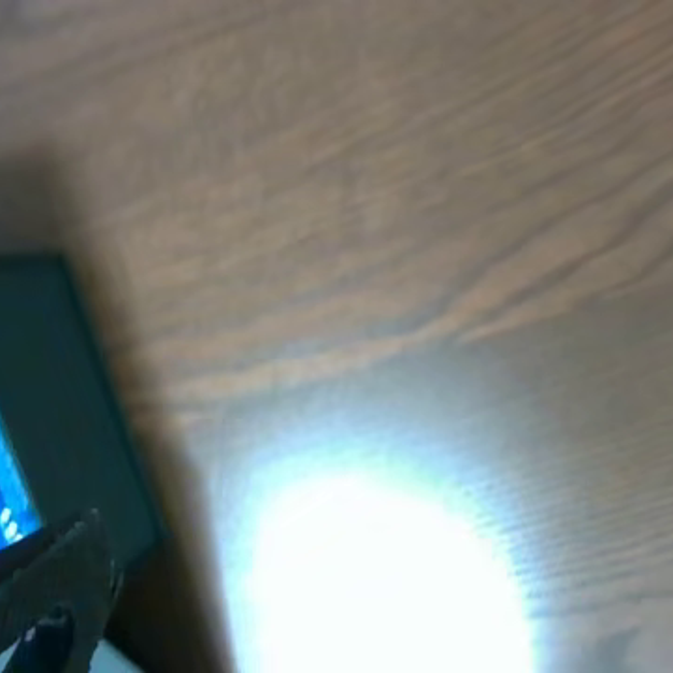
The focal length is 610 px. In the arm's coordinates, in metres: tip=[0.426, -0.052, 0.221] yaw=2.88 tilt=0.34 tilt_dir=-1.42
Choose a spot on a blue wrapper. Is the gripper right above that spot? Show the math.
Blue wrapper: at (0, 507)
Where the gripper would land: (460, 350)
Error right in the picture: about -0.213 m
Error up in the picture: about -0.070 m
Picture right, in the arm's axes = (cos(yaw), sin(yaw)) = (cos(2.88), sin(2.88)) = (-0.966, 0.259)
Picture up, in the arm's axes = (-sin(yaw), cos(yaw)) = (-0.259, -0.966)
Move = error right * picture right + error up * picture up = -0.213 * (-0.966, 0.259) + (-0.070) * (-0.259, -0.966) = (0.224, 0.012) m
Goal = tip + move = (0.426, -0.052) + (0.224, 0.012) = (0.650, -0.040) m
Distance to move = sqrt(0.224^2 + 0.012^2) = 0.224 m
Lined up (within 0.02 m)? 0.224 >= 0.02, so no
